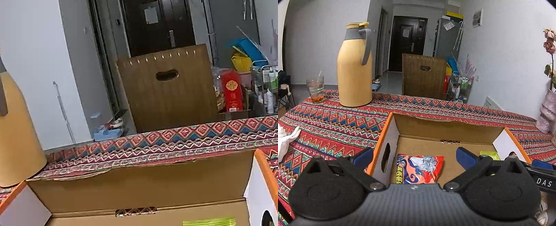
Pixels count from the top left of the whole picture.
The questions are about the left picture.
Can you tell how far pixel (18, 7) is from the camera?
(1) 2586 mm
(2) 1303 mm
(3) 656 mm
1
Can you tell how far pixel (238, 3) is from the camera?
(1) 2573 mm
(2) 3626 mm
1
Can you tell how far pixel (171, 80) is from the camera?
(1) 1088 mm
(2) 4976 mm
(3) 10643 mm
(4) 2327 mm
1
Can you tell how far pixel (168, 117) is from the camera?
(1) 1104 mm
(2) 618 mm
1
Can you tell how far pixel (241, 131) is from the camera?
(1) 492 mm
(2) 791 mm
1
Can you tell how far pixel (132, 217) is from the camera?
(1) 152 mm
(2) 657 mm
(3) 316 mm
3
